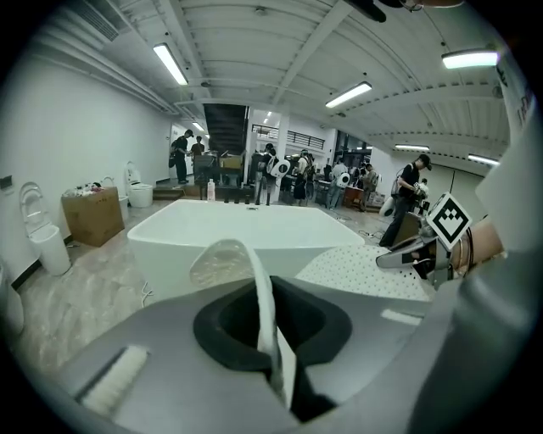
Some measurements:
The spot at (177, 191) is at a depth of 3.11 meters.
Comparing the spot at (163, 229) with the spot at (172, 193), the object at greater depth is the spot at (172, 193).
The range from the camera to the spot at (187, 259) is 0.61 meters.
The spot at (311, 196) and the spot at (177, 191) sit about 3.77 meters from each other.
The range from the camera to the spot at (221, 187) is 3.32 meters.
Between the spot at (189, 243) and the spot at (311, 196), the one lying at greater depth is the spot at (311, 196).
